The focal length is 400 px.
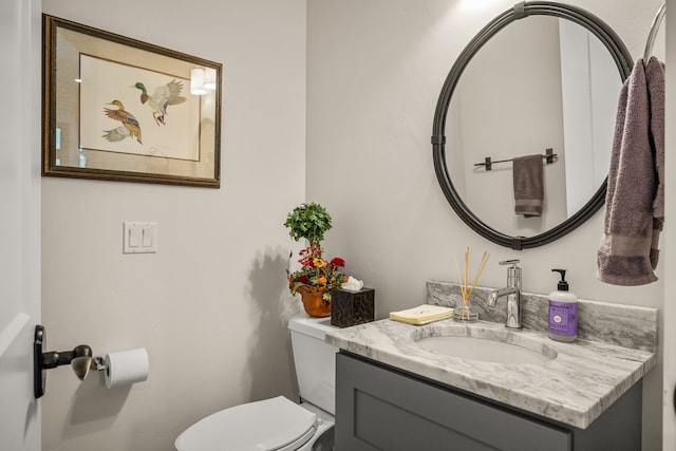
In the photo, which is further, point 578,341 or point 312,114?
point 312,114

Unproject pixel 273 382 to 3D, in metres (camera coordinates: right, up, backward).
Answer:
(-0.30, -0.72, -1.85)

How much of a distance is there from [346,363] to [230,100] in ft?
3.96

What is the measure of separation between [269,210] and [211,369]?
71 cm

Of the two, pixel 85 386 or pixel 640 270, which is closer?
pixel 640 270

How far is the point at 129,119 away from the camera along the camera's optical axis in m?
1.46

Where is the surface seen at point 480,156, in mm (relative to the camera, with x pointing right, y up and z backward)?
(474, 229, -1349)

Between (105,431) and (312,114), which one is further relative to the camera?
(312,114)

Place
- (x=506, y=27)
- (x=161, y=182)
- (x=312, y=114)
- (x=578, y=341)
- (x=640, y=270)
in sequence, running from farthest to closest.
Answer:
(x=312, y=114)
(x=161, y=182)
(x=506, y=27)
(x=578, y=341)
(x=640, y=270)

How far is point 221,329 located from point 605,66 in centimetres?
160

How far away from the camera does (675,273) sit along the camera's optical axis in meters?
0.46

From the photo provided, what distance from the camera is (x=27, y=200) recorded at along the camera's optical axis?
24.1 inches

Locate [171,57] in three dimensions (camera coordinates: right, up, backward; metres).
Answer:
(-0.64, 0.65, -1.56)

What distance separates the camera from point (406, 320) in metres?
1.25

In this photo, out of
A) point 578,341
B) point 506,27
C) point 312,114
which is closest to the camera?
point 578,341

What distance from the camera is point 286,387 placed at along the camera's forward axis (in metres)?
1.90

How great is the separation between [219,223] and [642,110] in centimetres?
143

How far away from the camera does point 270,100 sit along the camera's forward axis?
186 cm

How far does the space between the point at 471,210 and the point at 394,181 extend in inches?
14.2

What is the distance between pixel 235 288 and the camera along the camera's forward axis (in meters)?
1.73

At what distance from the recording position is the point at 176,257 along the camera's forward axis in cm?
157

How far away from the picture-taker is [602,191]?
1069 millimetres

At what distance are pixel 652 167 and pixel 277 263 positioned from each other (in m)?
1.44
